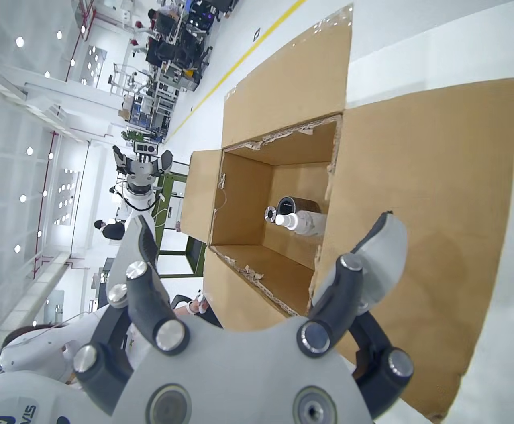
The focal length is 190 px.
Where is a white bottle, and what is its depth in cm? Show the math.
Position in the image: (306, 223)
Edges: (298, 234), (302, 211)
Apparent size = sqrt((302 - 298)^2 + (234 - 211)^2) = 23 px
True size ≈ 3.7 cm
Depth = focal length * true size / apparent size = 190 * 3.7 / 23 = 30.6 cm
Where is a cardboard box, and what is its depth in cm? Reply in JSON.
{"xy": [431, 156], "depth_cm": 12.5}
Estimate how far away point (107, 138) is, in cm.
581.4
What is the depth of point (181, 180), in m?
1.123
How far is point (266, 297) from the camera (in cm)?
25.8
